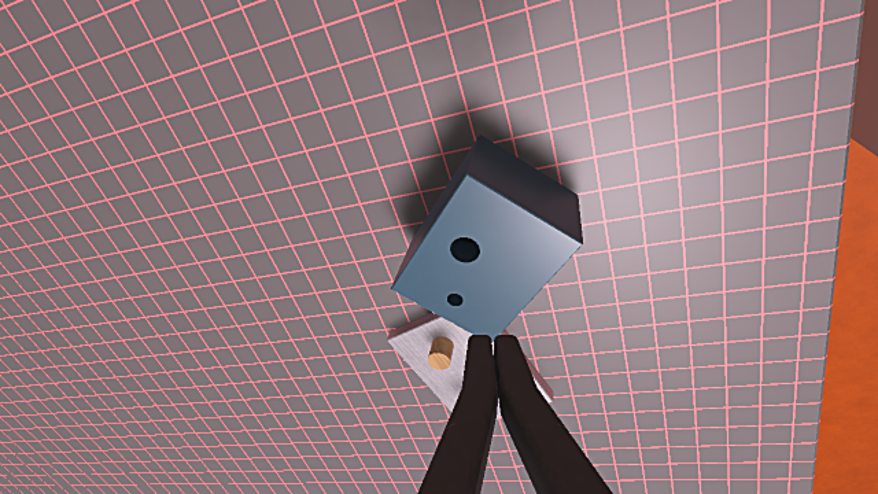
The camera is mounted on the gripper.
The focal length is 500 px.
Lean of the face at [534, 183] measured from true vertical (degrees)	0
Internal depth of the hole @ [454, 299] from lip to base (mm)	6
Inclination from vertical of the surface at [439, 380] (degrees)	90
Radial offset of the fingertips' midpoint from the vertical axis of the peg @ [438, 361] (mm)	117
